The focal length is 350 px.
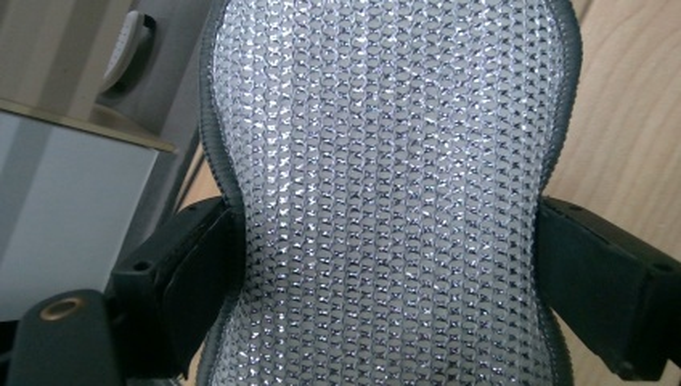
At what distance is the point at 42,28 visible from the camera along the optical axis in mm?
924

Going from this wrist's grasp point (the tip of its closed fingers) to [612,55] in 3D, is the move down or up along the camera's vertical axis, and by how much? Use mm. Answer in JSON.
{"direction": "up", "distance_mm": 97}

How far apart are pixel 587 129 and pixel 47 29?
124.8 centimetres

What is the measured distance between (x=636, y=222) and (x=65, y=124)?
1.309 meters

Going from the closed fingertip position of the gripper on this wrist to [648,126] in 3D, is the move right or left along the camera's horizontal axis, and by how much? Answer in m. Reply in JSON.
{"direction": "right", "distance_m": 0.178}

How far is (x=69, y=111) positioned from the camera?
103.2 centimetres

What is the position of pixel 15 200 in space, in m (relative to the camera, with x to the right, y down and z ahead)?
(-0.935, 0.020, 0.994)

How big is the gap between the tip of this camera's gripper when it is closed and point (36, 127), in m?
1.232

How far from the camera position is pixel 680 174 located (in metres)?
0.202

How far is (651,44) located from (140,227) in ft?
4.842

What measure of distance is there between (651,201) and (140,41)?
5.706 ft

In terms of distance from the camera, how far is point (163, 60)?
1422 mm

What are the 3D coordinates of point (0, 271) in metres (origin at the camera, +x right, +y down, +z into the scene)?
(-1.015, 0.232, 1.035)

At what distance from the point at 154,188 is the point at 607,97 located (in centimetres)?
138.1

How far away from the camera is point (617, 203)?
0.703 ft

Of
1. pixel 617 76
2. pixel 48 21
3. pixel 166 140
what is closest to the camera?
pixel 617 76

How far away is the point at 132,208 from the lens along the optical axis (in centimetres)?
125.7

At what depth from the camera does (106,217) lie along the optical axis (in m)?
1.201

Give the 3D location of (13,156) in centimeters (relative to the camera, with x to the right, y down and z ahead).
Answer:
(-90.4, -10.1, 95.7)

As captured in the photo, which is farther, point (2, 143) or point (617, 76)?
point (2, 143)

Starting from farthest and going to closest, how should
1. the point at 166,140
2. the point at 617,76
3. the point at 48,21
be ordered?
the point at 166,140 → the point at 48,21 → the point at 617,76

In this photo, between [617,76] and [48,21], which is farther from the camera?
[48,21]

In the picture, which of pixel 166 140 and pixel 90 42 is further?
pixel 166 140

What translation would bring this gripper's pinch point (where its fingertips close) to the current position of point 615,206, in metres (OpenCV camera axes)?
(0.161, 0.001, 0.101)

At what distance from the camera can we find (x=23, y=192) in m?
1.002

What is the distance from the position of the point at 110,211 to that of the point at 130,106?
0.528 meters

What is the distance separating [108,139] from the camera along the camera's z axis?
111.7 centimetres
